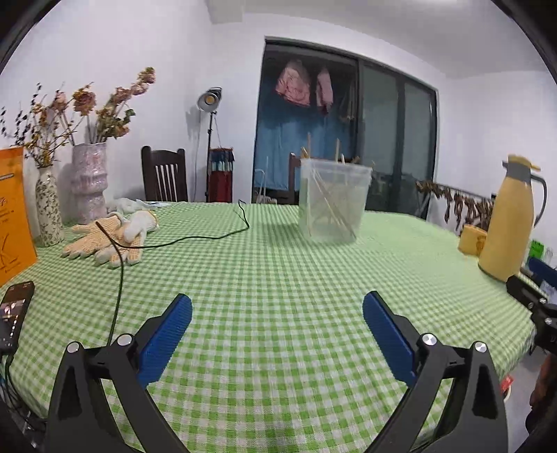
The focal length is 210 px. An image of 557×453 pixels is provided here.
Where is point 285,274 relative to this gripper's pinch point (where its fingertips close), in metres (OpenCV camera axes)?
(0.015, 0.025, 0.192)

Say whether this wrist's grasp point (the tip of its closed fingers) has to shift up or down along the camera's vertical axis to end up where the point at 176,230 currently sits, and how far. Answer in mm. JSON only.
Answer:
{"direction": "up", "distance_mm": 45}

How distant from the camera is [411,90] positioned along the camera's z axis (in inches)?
73.19

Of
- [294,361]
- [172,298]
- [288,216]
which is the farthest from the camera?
[288,216]

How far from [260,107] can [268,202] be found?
5.160 feet

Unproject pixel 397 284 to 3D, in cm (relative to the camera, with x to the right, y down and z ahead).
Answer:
(20.0, 8.0, 30.3)

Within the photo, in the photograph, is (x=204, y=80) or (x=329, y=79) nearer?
(x=204, y=80)

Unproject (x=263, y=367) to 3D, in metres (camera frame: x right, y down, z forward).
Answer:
(-0.011, 0.115, 0.160)

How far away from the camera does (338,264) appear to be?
365 mm

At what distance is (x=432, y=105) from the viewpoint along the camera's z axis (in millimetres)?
1928

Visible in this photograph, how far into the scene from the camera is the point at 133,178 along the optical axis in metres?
0.868

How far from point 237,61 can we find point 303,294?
7.357 feet

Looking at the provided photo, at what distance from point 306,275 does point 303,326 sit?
0.115 m

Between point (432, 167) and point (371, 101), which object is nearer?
point (371, 101)

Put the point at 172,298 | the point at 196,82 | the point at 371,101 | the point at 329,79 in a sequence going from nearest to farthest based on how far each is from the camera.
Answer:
the point at 172,298 → the point at 196,82 → the point at 371,101 → the point at 329,79

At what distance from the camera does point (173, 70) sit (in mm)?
1005

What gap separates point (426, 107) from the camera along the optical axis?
195.0 centimetres

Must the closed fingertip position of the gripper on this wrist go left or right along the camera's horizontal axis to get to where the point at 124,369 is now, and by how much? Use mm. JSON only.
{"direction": "left", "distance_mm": 50}

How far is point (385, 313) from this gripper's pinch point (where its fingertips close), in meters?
0.068

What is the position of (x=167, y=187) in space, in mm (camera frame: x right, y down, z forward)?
(-528, -233, 931)

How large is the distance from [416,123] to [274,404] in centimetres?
304.8

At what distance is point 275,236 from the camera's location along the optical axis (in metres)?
0.480

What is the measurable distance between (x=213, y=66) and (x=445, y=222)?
132.55 inches

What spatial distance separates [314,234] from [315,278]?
16.6 cm

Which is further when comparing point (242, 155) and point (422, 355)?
point (242, 155)

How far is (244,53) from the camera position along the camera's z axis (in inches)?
61.01

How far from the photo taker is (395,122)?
2.031m
